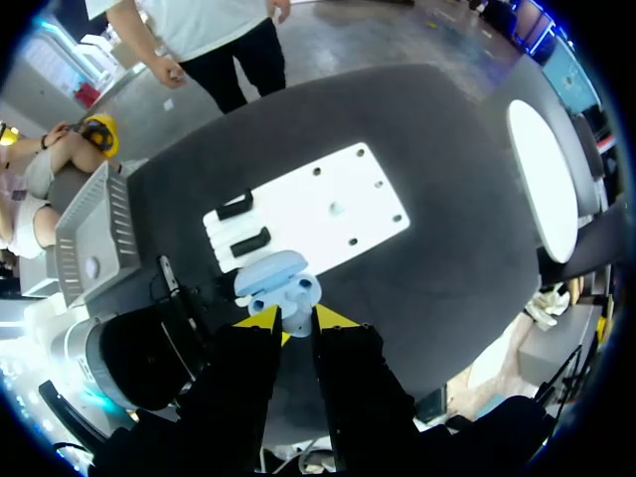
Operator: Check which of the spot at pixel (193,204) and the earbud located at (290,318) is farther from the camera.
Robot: spot at pixel (193,204)
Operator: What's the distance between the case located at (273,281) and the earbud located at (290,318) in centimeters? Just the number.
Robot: 2.7
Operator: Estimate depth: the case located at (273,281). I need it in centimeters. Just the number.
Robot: 12.5
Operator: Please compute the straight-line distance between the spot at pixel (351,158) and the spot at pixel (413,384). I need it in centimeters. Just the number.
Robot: 41.5
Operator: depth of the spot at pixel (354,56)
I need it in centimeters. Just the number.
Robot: 117.0
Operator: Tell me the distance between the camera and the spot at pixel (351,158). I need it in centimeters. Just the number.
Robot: 32.0
